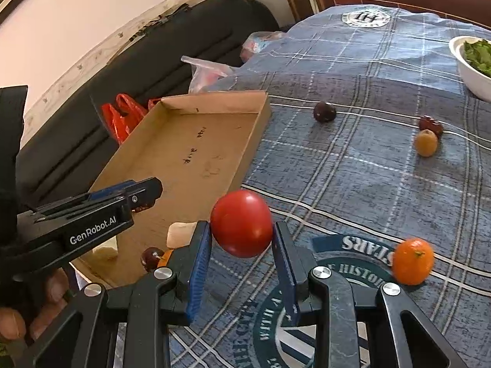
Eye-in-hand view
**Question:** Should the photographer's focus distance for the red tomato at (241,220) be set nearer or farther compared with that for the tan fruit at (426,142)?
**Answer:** Nearer

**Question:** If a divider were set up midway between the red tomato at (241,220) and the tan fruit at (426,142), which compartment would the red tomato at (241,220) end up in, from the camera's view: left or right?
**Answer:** Left

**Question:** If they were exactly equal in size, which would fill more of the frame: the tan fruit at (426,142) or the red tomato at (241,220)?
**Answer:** The red tomato

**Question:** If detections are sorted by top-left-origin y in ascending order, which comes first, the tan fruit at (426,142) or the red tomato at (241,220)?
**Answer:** The tan fruit

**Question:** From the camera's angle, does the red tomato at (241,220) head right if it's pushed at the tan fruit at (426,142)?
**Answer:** Yes

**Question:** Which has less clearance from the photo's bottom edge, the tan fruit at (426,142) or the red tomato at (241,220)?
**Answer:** The red tomato

